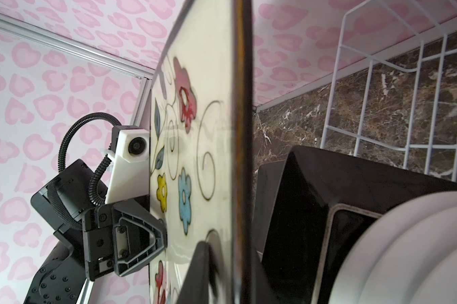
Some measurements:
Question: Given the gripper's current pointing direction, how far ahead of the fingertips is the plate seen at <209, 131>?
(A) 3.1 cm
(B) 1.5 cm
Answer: (B)

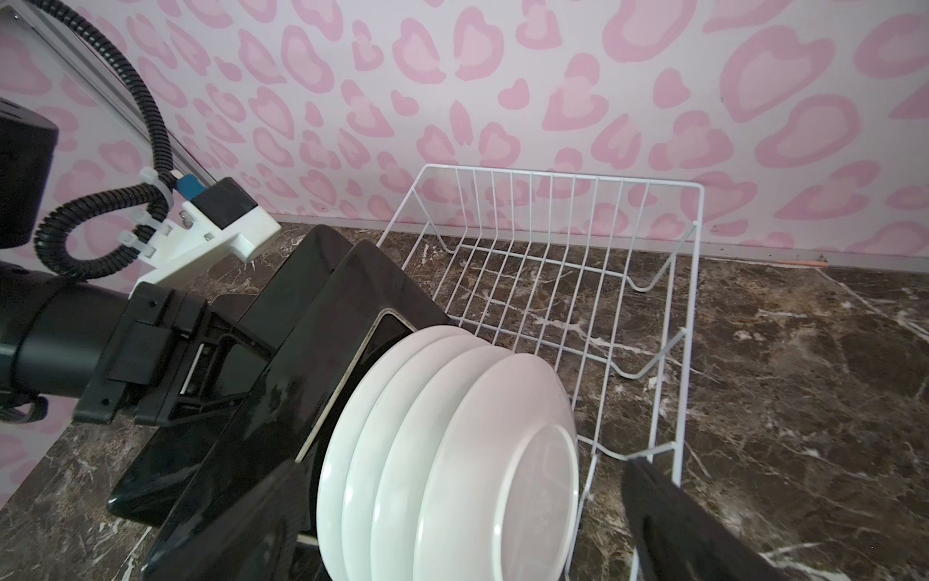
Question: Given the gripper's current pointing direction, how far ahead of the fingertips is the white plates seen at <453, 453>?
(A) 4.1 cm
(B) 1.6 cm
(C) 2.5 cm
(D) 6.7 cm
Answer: (D)

